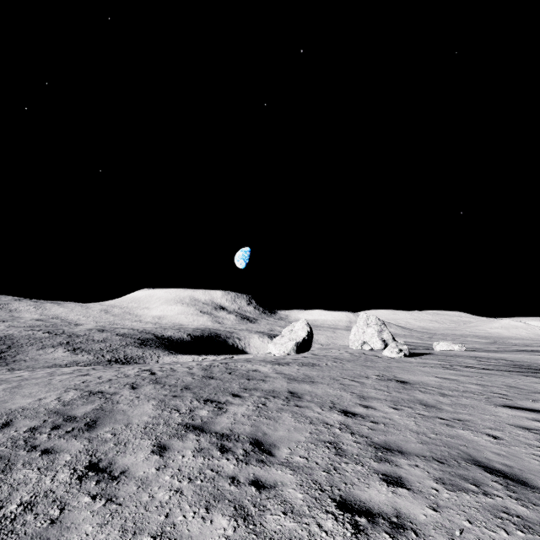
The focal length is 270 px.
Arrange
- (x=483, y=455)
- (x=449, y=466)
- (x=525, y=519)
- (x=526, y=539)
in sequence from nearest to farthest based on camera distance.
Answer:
(x=526, y=539), (x=525, y=519), (x=449, y=466), (x=483, y=455)

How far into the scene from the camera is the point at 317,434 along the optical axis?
588cm

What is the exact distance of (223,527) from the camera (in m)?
3.24

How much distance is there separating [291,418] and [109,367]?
1808 cm

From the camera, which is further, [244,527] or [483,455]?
[483,455]

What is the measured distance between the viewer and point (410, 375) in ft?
43.8

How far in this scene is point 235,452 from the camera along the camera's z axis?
16.6ft

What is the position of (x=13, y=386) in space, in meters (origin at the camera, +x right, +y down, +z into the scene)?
(-10.02, 4.57, 10.56)

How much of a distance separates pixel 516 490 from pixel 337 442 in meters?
2.75

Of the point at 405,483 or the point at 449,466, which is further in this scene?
the point at 449,466

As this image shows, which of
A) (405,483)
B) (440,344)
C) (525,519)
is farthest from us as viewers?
(440,344)

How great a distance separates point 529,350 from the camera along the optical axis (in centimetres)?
3391

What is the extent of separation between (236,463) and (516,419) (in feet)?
24.4

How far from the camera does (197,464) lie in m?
4.65

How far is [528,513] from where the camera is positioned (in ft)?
11.4

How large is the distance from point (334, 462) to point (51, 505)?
165 inches

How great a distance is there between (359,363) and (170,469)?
1555 cm

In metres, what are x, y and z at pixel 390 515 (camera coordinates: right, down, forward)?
(1.52, 3.10, 3.40)

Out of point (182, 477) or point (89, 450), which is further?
point (89, 450)

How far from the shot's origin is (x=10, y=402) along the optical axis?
812 cm

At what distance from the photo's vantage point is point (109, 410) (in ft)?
24.5

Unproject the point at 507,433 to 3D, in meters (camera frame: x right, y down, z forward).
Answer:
(5.41, 3.72, 6.15)

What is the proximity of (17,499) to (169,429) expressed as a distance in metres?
2.75
